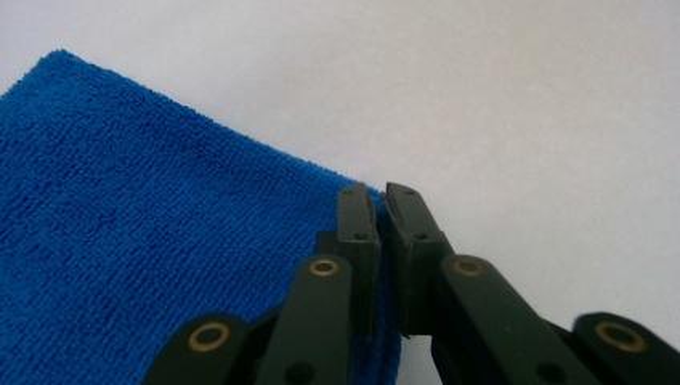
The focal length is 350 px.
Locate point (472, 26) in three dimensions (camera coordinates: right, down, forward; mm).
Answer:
(60, -76, 158)

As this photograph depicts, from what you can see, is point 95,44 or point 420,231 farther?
point 95,44

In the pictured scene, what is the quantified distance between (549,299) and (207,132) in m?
0.12

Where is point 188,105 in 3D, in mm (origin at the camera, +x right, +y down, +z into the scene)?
(-60, -35, 138)

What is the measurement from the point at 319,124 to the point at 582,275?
0.10 m

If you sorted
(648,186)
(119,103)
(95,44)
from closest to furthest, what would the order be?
(119,103)
(648,186)
(95,44)

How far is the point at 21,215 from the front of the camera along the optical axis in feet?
0.29

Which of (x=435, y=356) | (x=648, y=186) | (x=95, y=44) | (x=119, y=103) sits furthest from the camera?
(x=95, y=44)

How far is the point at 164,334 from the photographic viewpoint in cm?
8.1

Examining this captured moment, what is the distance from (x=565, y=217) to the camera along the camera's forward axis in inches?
4.79

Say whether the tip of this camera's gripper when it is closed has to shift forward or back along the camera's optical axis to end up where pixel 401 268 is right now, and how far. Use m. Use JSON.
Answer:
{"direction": "back", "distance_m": 0.037}

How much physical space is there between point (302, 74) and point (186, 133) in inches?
2.47

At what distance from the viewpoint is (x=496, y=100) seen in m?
0.14

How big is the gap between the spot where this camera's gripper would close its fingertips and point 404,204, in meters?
0.03

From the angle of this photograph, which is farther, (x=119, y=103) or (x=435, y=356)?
(x=119, y=103)

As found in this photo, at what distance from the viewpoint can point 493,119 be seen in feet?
0.45

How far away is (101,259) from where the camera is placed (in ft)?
0.28

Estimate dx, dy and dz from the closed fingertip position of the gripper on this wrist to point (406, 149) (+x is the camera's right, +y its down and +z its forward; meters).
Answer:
(0.015, -0.024, 0.018)

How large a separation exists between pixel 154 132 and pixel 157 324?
0.173ft

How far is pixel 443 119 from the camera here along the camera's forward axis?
0.14m

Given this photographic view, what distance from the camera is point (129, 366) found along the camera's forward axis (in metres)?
0.08

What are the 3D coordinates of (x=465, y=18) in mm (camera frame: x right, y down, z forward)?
(58, -81, 160)

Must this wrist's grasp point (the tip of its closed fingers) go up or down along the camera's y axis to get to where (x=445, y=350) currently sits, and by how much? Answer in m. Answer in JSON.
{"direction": "down", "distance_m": 0.023}

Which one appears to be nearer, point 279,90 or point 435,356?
point 435,356

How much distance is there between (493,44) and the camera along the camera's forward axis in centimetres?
15.4

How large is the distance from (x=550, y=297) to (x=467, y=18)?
12.5 centimetres

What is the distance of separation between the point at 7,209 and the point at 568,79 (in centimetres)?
19.8
